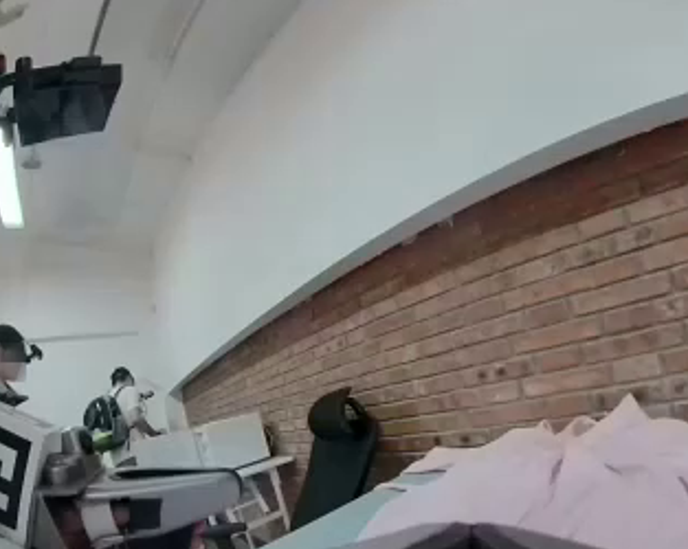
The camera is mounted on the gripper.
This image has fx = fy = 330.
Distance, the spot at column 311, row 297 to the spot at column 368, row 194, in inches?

24.4

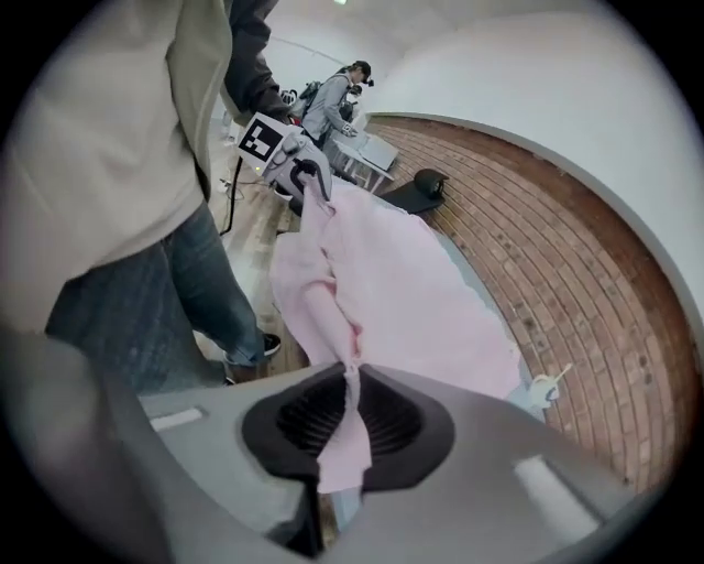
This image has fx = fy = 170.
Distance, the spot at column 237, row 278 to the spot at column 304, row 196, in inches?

36.6

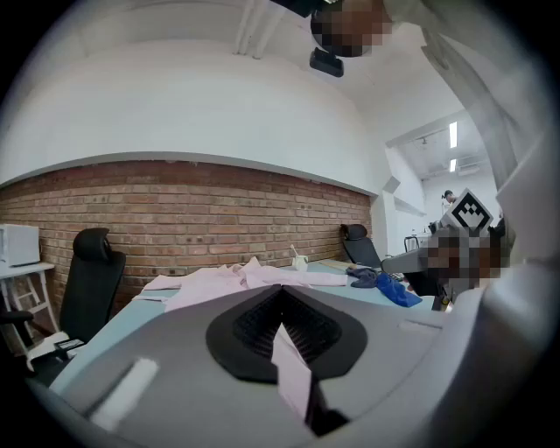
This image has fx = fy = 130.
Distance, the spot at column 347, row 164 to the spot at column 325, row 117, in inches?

21.8

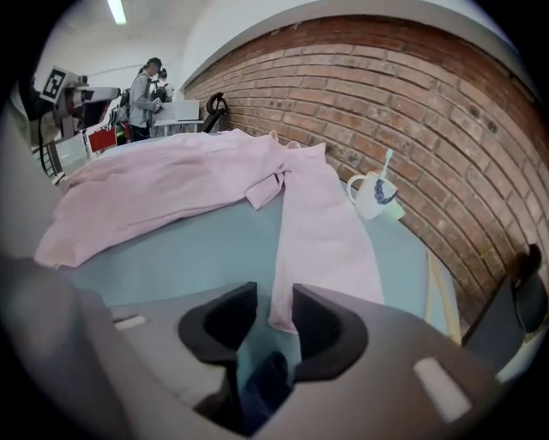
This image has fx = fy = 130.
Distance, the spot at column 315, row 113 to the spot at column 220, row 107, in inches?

34.8

